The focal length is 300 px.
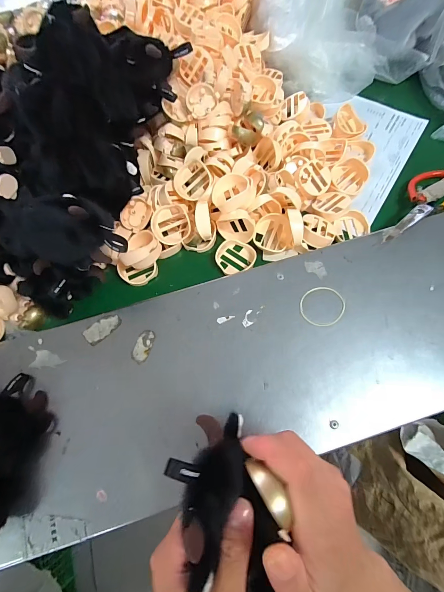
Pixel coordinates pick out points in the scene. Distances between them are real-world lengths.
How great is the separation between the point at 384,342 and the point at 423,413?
85 millimetres

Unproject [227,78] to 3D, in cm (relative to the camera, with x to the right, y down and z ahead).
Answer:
(0.9, -35.7, 49.2)

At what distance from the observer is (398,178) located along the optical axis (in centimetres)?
49.9

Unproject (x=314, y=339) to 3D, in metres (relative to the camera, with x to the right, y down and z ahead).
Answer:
(0.117, 0.055, 0.376)

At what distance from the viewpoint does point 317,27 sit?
515 millimetres

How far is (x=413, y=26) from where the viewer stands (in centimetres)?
53.1

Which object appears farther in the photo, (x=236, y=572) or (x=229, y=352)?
(x=229, y=352)

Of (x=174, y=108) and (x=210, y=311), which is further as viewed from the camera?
(x=174, y=108)

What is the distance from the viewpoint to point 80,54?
0.359 m

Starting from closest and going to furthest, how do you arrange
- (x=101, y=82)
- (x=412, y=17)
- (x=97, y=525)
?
(x=97, y=525)
(x=101, y=82)
(x=412, y=17)

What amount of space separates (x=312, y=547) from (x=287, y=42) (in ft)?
2.292

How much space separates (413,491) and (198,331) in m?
0.514

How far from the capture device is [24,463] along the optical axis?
0.328 m

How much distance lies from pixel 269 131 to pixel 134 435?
47.3cm

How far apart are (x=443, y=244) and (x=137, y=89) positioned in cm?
48.4

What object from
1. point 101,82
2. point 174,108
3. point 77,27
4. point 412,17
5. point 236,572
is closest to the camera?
point 236,572

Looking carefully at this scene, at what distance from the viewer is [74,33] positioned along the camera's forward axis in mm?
350

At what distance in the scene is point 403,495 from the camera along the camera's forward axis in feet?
1.823

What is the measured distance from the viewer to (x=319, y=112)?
1.819 feet

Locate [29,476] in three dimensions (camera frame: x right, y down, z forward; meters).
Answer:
(-0.211, 0.198, 0.328)

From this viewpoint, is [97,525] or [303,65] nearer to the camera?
[97,525]

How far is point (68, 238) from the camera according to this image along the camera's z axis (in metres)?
0.322

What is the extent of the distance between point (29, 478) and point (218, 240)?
37.8 cm
